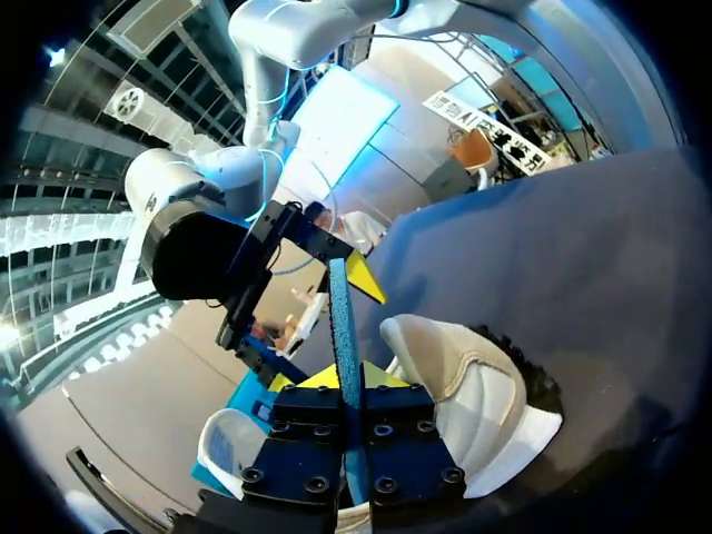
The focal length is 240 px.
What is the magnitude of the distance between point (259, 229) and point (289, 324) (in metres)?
1.898

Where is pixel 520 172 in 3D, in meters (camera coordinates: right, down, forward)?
(1.348, -0.810, 1.437)

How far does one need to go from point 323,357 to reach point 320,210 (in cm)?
135.3

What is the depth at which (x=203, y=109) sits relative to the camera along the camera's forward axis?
11.156ft

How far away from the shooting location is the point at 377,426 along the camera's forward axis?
6.4 cm

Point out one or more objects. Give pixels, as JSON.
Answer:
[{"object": "insole", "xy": [340, 313]}]

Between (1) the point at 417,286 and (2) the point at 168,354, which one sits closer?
(1) the point at 417,286

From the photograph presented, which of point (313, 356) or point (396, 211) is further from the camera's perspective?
point (396, 211)

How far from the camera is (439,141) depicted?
1.774 m

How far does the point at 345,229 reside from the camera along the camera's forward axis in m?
1.815

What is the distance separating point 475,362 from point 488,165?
169.3 centimetres

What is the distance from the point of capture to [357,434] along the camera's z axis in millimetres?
73

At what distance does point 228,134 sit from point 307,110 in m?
4.553

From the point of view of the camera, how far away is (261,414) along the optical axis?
0.407 m

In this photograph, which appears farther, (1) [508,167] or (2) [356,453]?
(1) [508,167]

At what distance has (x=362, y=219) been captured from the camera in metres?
1.825

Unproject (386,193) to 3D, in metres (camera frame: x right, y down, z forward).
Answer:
(0.285, -0.701, 1.979)

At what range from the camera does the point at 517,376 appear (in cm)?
8.7
